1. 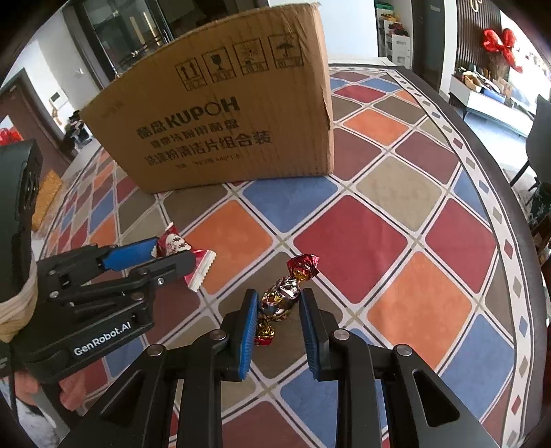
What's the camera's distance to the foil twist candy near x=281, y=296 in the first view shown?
11.0cm
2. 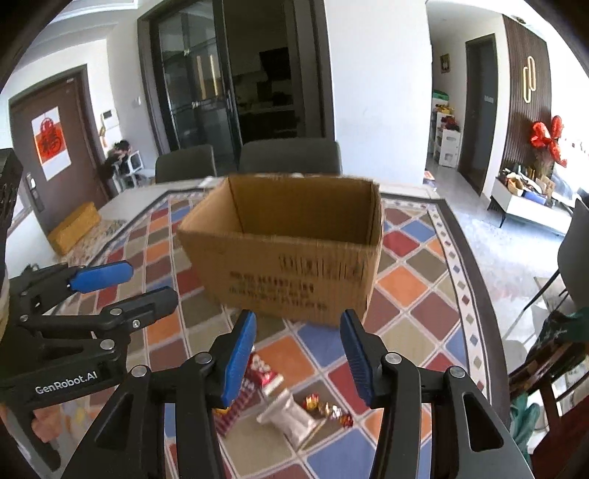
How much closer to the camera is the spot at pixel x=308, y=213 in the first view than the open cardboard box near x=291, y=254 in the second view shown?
4.2cm
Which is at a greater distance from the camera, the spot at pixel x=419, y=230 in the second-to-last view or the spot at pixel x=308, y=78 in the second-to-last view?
the spot at pixel x=419, y=230 in the second-to-last view
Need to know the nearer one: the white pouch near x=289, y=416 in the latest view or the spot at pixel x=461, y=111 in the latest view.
the white pouch near x=289, y=416 in the latest view
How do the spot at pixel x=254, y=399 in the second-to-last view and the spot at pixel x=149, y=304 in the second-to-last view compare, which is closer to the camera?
the spot at pixel x=149, y=304 in the second-to-last view
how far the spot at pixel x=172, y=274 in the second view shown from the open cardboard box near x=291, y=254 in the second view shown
31.3cm
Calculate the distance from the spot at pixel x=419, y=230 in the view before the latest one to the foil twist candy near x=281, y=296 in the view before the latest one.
12.2cm
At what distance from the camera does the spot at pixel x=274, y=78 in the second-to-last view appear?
10.5cm
